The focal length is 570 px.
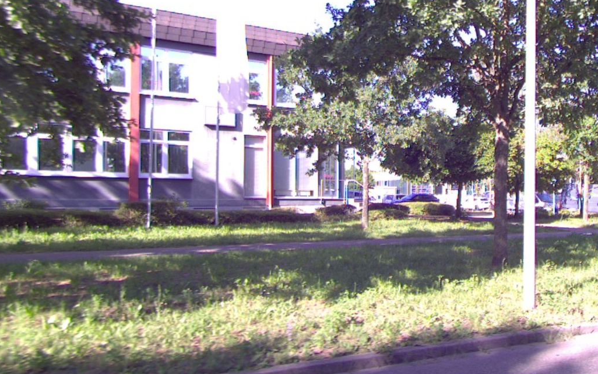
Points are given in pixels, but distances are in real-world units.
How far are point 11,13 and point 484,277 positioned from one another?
7240mm

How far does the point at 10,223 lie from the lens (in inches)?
743

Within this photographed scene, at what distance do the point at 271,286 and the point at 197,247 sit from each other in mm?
5855

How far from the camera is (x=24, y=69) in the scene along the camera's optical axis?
5.40 metres

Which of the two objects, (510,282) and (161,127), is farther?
(161,127)

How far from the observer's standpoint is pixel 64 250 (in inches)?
538

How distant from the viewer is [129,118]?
6.59 metres

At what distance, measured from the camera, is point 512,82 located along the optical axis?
1283cm

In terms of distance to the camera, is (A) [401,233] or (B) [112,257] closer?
(B) [112,257]

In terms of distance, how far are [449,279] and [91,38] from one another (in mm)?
6114

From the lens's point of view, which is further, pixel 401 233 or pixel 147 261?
pixel 401 233

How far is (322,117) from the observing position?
19.7m

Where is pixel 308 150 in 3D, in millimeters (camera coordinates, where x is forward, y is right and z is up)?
(24182, 456, 1485)

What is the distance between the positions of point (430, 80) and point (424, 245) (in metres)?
4.65

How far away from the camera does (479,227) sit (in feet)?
64.0

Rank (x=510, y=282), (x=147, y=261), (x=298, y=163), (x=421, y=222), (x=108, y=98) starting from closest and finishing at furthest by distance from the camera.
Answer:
(x=108, y=98) → (x=510, y=282) → (x=147, y=261) → (x=421, y=222) → (x=298, y=163)

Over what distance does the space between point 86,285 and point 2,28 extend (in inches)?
154

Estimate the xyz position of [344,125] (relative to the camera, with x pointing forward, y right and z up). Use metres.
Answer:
(19.89, 1.60, 2.04)

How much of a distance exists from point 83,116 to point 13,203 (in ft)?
59.0

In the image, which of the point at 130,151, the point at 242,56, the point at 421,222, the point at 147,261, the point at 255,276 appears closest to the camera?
the point at 255,276

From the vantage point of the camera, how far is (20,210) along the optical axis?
18.8 metres

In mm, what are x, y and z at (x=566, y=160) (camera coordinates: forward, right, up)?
(26871, 13203, 1261)

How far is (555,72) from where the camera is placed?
10.7 m
